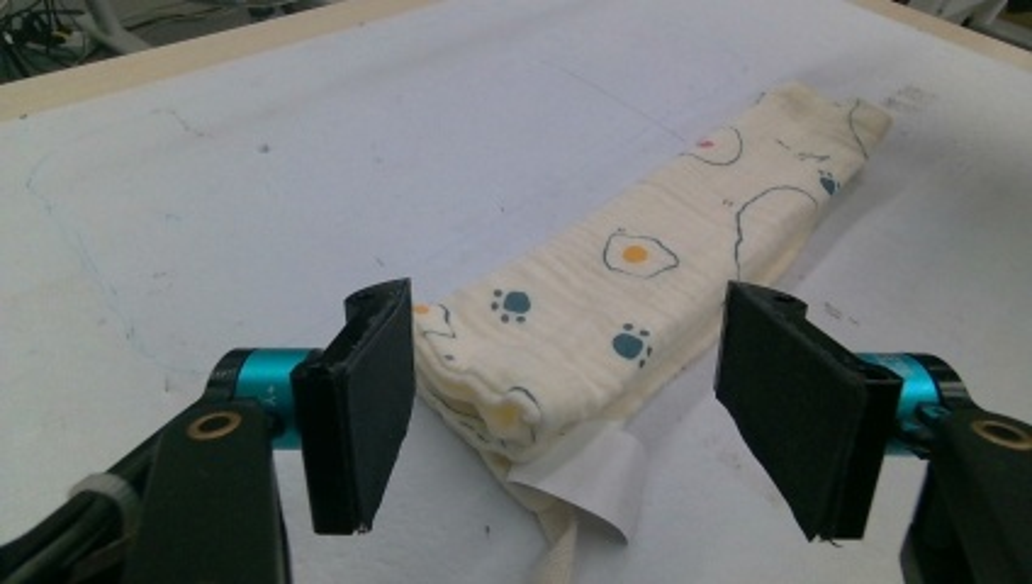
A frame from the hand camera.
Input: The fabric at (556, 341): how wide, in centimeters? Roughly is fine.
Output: about 7 cm
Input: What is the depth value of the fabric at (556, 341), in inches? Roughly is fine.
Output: about 7 in
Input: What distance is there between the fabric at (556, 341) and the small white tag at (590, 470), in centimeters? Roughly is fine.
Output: about 4 cm
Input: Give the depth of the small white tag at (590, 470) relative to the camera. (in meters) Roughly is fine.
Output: about 0.16 m
